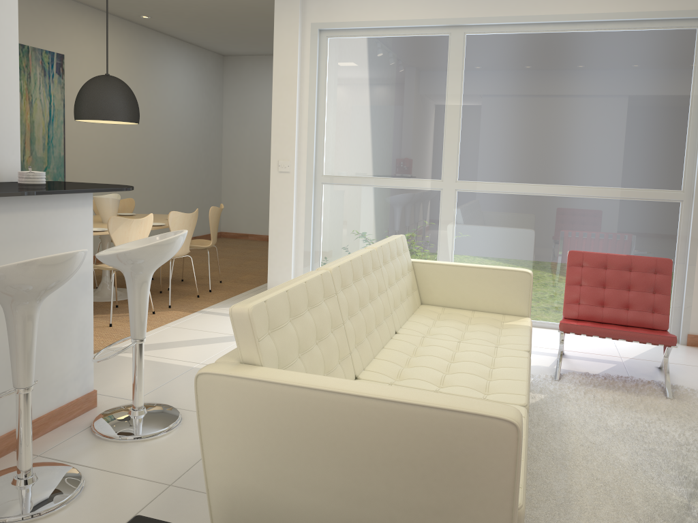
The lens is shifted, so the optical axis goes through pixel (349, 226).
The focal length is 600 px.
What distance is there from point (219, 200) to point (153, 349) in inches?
257

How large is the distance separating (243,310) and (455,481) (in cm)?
80

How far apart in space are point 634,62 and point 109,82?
4662 millimetres

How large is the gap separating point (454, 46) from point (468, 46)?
0.39 feet

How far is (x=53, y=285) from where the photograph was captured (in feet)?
7.55

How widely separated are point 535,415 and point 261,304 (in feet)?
7.00

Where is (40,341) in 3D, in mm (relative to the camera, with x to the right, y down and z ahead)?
(-1497, 562, 2928)

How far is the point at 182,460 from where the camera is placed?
278 centimetres

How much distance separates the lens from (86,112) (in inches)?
220

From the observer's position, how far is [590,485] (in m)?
2.66

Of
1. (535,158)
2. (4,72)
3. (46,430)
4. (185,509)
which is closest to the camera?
(185,509)

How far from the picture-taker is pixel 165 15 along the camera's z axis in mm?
7720

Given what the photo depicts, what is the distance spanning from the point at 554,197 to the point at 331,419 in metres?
4.07

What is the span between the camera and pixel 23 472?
2.42m

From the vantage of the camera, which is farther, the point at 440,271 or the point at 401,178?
the point at 401,178

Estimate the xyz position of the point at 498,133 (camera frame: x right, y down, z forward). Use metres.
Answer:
(1.33, -0.82, 5.36)

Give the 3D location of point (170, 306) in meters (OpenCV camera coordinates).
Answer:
(-1.66, 0.75, 5.60)

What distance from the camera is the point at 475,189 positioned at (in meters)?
5.45

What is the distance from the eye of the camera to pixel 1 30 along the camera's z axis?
10.9 feet

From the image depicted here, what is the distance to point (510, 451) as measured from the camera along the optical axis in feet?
5.20

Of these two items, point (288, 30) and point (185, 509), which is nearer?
point (185, 509)

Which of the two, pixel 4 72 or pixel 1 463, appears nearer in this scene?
pixel 1 463

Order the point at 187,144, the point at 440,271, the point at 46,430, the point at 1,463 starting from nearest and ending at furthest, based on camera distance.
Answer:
the point at 1,463, the point at 46,430, the point at 440,271, the point at 187,144
